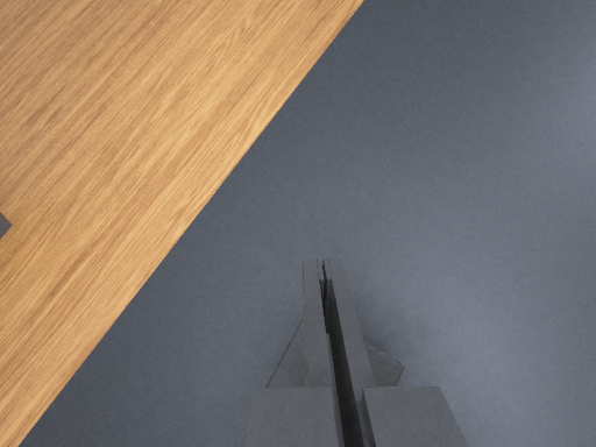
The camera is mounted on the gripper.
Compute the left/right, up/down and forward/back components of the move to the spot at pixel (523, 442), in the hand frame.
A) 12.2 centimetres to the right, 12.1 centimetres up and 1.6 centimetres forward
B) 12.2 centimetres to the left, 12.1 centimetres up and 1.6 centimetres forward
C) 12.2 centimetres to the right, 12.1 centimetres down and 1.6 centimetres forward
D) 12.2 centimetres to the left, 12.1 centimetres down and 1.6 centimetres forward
C)

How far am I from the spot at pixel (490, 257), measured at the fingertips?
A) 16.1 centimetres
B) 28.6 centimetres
A)

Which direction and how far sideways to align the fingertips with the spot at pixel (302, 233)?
0.4 centimetres to the left

